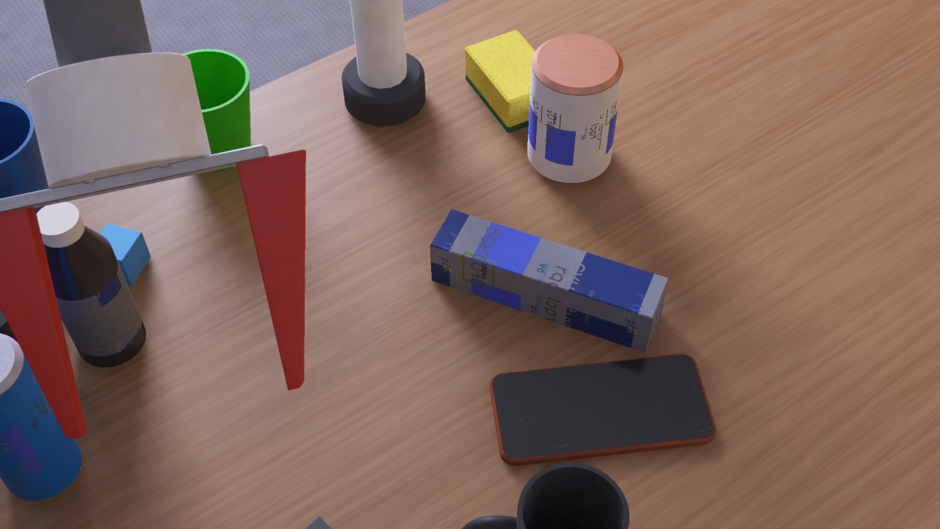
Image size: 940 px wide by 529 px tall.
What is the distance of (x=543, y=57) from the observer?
34.30 inches

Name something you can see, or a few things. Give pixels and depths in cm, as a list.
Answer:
- sponge [502, 77]: 96.3 cm
- bottle [90, 289]: 74.8 cm

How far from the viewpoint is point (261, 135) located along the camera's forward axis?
0.97 metres

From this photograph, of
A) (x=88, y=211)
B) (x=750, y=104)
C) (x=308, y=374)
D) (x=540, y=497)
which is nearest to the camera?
(x=540, y=497)

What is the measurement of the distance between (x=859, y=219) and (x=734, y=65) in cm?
21.0

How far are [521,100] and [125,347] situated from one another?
394mm

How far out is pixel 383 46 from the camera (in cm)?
92.5

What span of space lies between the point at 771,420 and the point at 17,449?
0.52m

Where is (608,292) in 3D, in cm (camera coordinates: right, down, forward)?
(10.3, 2.1, 80.1)

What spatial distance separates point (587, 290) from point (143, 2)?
1.94 m

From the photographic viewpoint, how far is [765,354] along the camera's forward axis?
0.82 metres

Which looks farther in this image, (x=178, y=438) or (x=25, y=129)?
(x=25, y=129)

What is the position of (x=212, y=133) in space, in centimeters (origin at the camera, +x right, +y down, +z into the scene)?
(-21.6, -11.0, 90.1)

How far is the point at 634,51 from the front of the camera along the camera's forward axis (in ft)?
3.43

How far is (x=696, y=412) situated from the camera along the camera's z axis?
0.78 meters

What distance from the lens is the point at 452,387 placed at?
0.80 m

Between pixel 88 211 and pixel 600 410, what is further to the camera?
pixel 88 211

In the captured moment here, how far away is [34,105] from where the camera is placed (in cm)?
46.9
